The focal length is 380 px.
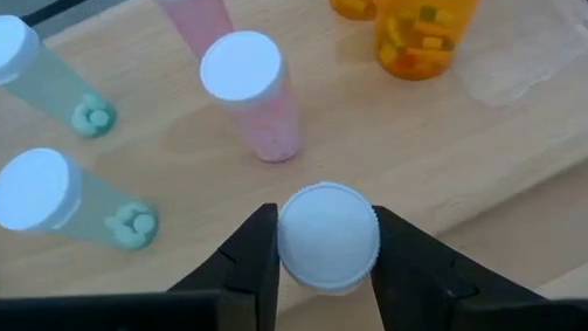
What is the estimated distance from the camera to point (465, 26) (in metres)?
0.15

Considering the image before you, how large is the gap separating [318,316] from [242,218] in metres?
0.07

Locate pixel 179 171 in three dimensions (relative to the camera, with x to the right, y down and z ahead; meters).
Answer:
(-0.055, 0.003, 0.181)

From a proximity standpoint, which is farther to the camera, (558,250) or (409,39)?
(558,250)

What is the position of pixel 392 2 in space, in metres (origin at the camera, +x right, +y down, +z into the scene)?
(0.038, -0.062, 0.144)

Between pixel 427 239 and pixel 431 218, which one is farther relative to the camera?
pixel 431 218

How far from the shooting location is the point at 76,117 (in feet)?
0.61

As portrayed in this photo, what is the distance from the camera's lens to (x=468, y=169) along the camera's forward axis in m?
0.16

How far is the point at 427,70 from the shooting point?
6.88 inches

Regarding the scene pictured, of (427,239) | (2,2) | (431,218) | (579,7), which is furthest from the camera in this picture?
(2,2)

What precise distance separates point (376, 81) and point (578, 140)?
0.09 m

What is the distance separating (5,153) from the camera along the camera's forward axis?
0.20m

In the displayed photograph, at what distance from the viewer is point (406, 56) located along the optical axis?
6.65 inches

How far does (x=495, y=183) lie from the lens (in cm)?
15.9

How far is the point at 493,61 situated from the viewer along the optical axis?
0.583 feet

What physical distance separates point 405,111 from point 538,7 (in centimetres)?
8.6

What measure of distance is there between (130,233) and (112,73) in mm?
97

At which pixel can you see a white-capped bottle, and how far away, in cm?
[326,236], 9.6 cm
